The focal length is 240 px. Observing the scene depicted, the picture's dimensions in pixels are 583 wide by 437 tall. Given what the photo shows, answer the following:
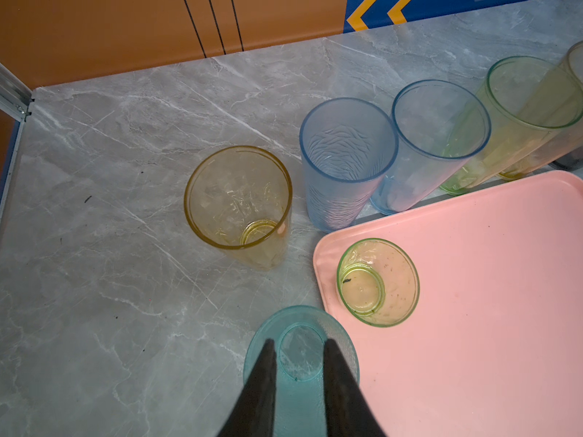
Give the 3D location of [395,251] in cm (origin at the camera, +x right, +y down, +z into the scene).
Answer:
(10.1, 3.0, 23.2)

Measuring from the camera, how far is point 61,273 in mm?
319

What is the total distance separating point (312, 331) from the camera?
6.94 inches

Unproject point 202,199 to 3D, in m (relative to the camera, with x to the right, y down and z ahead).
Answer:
(-0.074, -0.015, 0.207)

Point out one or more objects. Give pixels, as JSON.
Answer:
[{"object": "teal glass", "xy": [300, 355]}]

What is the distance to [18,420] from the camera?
26.7 cm

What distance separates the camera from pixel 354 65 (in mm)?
425

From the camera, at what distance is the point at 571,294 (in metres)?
0.275

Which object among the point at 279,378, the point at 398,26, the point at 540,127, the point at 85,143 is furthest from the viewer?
the point at 398,26

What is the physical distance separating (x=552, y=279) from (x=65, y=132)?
70.7 centimetres

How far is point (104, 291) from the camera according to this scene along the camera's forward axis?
309 millimetres

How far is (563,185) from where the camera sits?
0.321 meters

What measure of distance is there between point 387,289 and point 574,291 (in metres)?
0.225

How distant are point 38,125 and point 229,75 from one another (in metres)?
0.313

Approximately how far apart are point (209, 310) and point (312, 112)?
235 millimetres

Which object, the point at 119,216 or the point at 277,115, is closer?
the point at 119,216

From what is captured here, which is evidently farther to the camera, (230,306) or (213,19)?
(213,19)

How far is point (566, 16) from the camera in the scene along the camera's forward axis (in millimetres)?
447
